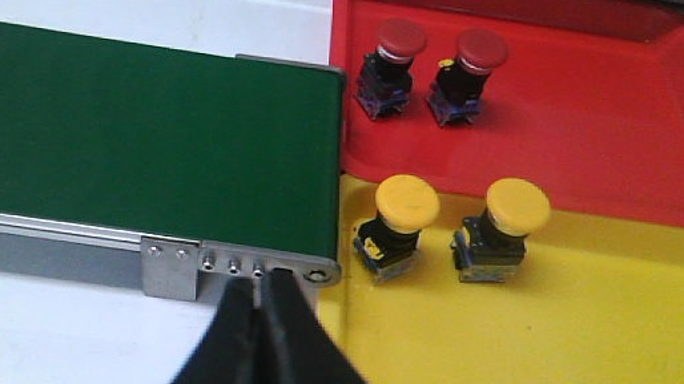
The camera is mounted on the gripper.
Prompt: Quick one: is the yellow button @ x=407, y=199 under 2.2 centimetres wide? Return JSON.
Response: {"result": false}

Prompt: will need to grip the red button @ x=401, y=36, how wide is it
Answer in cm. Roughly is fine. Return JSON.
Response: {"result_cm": 3}

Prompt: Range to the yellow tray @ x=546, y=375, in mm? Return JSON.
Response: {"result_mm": 402}

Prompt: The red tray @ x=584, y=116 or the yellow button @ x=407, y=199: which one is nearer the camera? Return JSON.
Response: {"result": "yellow button"}

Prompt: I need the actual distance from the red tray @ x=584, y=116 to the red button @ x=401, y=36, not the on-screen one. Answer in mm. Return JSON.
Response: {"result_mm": 190}

